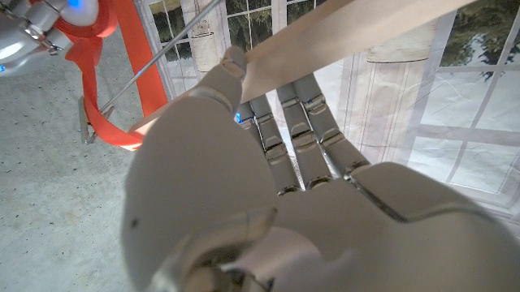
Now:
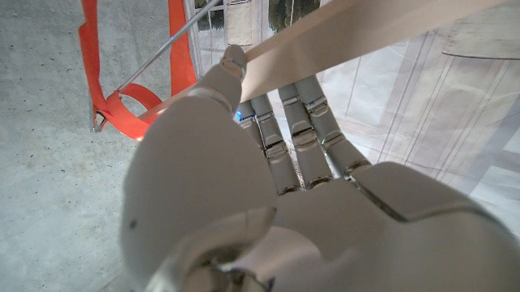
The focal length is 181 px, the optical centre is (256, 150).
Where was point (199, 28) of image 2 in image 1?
[167, 60]
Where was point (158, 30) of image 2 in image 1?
[126, 67]
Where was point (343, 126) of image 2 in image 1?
hidden
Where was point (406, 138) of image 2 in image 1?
[357, 127]
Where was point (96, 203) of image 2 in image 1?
[90, 248]
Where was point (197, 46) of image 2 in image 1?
[168, 75]
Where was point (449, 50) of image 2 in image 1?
[371, 59]
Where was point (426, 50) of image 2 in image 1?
[356, 61]
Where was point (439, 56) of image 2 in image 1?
[366, 64]
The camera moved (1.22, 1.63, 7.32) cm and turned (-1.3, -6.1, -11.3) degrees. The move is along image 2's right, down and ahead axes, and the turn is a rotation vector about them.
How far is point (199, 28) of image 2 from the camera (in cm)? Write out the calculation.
Match in image 1: (167, 60)
Lens distortion: small, but non-square pixels can throw off triangulation
Depth: about 72.7 cm
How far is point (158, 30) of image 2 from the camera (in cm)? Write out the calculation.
Match in image 1: (126, 67)
Lens distortion: small, but non-square pixels can throw off triangulation
Depth: about 77.9 cm
